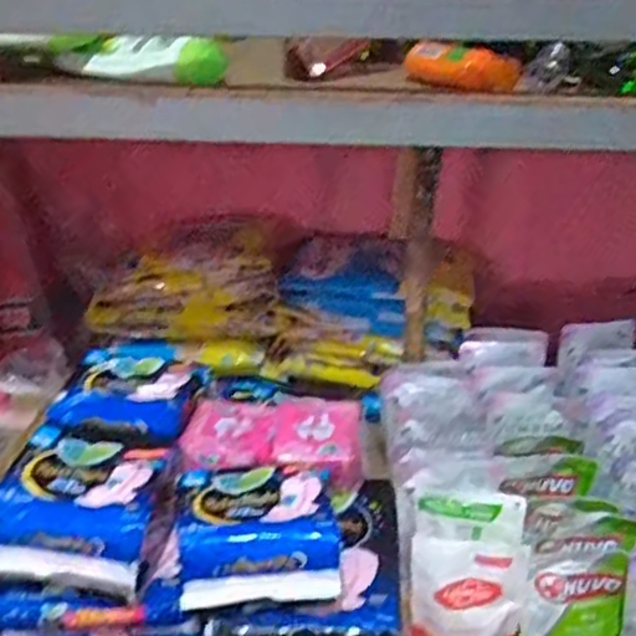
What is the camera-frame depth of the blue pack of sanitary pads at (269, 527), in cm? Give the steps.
Edges: (177, 529), (339, 529)
True span parallel to the image plane ≈ 12.8 cm
Span in pixels = 339 − 177 = 162 px
Focal length ≈ 760 px
Depth = focal length × true span / span in pixels = 760 × 12.8 / 162 = 60.0 cm
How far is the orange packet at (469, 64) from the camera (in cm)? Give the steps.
Edges: (404, 59), (521, 76)
True span parallel to the image plane ≈ 9.2 cm
Span in pixels = √((521 − 404)² + (76 − 59)²) = 118 px
Depth = focal length × true span / span in pixels = 760 × 9.2 / 118 = 59.3 cm
